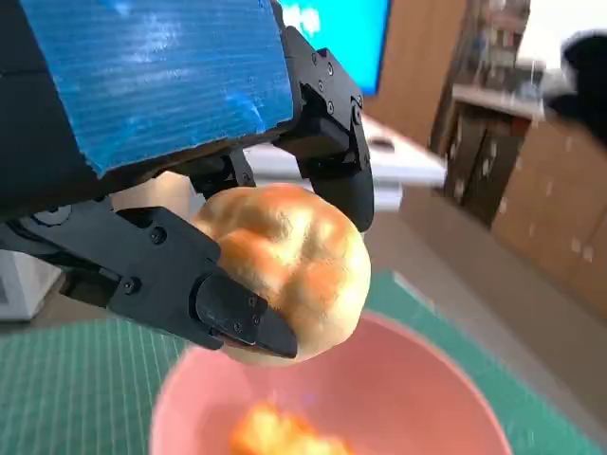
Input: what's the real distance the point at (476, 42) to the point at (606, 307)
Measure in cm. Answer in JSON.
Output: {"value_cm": 167.7}
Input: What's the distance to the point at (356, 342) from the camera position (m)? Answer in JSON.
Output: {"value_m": 0.286}
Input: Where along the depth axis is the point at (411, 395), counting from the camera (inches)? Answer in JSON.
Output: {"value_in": 10.2}
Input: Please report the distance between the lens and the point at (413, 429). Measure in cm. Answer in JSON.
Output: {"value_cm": 24.8}
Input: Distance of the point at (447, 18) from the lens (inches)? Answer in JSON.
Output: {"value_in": 89.4}
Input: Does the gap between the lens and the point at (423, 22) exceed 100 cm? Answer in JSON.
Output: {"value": true}
